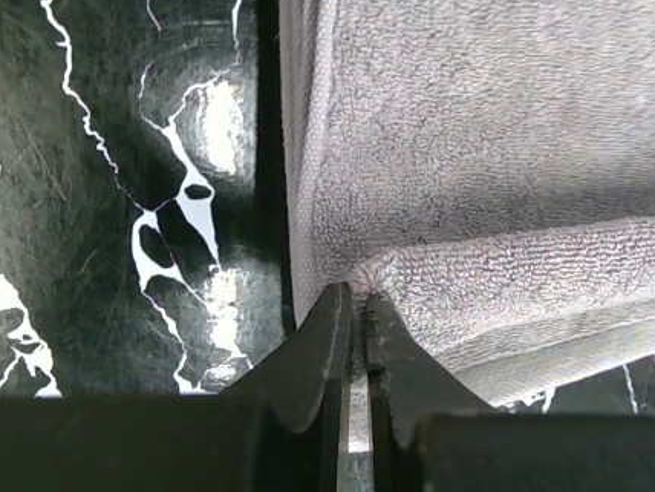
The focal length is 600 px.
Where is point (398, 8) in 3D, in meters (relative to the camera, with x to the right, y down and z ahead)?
(0.021, -0.070, 0.172)

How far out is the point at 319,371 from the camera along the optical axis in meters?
0.090

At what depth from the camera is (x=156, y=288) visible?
17.9 centimetres

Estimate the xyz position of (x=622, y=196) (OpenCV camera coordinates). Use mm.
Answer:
(109, -18, 213)

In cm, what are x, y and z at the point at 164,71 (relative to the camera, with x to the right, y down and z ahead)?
(-4.4, -4.7, 16.2)

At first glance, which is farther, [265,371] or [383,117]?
[383,117]

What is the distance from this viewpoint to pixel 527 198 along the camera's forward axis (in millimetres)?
199

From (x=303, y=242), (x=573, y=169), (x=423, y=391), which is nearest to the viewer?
(x=423, y=391)

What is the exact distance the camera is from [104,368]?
0.591ft

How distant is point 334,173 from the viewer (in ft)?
0.577

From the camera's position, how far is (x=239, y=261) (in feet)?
0.608

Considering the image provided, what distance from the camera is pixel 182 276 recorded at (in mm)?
181

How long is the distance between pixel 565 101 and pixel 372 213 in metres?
0.080

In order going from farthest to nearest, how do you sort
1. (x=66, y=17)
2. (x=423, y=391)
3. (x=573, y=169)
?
1. (x=573, y=169)
2. (x=66, y=17)
3. (x=423, y=391)

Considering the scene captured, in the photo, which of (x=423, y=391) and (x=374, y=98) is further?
(x=374, y=98)

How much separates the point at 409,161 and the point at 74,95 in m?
0.095

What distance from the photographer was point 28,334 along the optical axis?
0.170 m

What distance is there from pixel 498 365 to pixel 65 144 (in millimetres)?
148

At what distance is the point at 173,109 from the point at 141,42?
19 millimetres

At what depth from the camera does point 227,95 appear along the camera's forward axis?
170 millimetres

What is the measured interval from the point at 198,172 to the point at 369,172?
5.0 cm

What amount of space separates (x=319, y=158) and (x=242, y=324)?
58 millimetres
